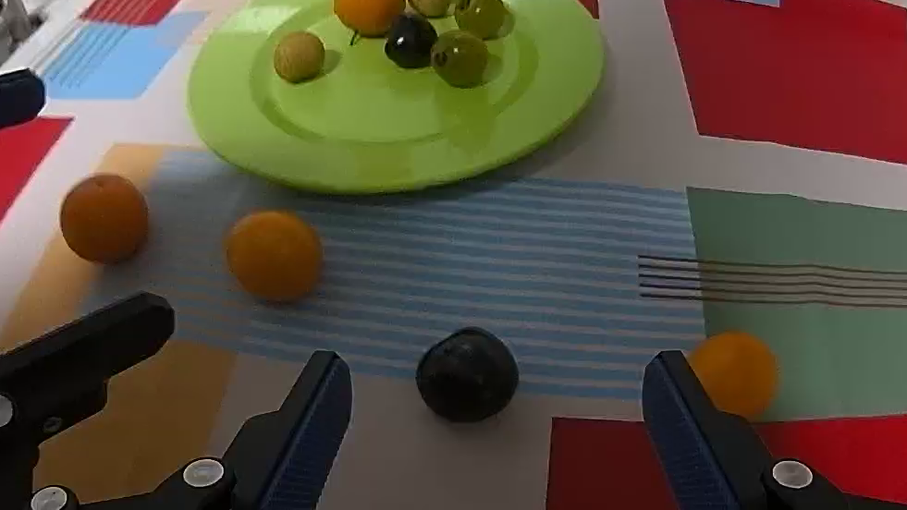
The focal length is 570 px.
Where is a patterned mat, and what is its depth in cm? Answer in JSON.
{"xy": [813, 90], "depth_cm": 30.1}
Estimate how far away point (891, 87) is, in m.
0.312
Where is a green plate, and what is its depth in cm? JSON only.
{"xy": [534, 117], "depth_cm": 24.7}
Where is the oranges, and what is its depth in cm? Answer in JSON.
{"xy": [104, 216], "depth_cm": 18.9}
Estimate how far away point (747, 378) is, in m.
0.156
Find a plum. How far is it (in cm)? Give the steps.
Pixel: (466, 373)
Endpoints: (425, 404), (510, 352)
Apparent size = √((510 − 425)² + (404 − 352)²) = 100 px
Real size ≈ 3.0 cm
Depth = focal length × real size / apparent size = 570 × 3.0 / 100 = 17.1 cm
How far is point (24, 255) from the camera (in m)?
0.207
